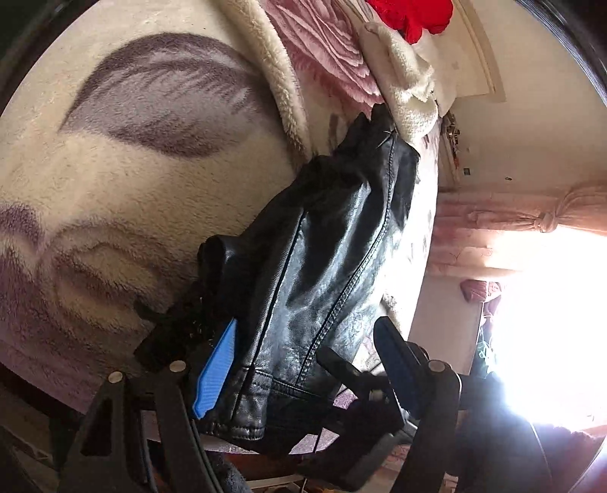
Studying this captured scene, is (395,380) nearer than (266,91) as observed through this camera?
Yes

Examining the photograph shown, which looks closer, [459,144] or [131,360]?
[131,360]

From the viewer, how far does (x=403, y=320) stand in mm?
496

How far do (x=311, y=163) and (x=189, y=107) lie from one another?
134mm

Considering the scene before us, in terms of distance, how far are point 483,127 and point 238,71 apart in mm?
1737

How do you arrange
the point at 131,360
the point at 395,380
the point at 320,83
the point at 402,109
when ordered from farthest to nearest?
1. the point at 402,109
2. the point at 320,83
3. the point at 131,360
4. the point at 395,380

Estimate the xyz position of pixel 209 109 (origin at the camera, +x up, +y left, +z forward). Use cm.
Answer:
(12.1, 7.8, 15.4)

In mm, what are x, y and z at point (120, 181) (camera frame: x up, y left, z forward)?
(48, 121, 112)

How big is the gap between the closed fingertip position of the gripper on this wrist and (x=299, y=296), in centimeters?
1.7

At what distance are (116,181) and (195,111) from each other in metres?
0.083

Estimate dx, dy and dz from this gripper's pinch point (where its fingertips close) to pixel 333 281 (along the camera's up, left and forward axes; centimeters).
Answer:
(1.6, -2.2, 3.5)

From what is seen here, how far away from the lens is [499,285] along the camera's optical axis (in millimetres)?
1031

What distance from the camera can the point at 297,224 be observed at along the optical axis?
14.8 cm

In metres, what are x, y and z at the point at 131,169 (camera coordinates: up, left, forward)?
(0.058, 0.116, 0.117)

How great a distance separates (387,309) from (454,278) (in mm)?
1091

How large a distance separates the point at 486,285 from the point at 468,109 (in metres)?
1.152

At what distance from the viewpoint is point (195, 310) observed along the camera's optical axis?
142mm

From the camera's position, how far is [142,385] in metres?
0.063

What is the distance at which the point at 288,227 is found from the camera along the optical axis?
146 millimetres

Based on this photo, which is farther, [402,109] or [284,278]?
[402,109]

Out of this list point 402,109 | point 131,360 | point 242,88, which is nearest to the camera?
point 131,360

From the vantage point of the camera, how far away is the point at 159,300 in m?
0.139

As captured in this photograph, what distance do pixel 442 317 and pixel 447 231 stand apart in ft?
1.799

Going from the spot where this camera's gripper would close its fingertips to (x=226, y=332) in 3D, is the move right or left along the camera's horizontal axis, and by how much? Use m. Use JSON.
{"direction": "left", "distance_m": 0.035}

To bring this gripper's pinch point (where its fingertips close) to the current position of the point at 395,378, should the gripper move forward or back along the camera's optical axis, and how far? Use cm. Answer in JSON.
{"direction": "back", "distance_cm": 4.9}

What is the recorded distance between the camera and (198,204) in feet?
0.524

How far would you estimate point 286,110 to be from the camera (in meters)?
0.201
